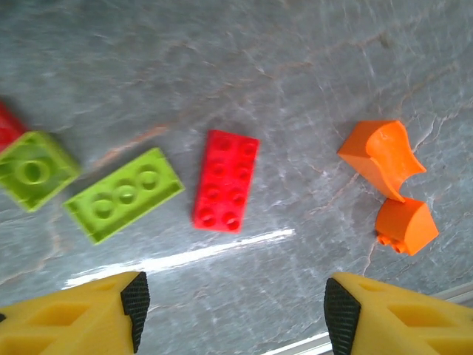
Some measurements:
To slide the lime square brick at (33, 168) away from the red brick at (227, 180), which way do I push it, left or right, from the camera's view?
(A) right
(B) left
B
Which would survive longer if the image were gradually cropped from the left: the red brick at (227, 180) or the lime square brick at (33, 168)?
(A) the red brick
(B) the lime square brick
A
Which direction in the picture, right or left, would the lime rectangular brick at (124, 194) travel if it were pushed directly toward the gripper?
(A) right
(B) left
A
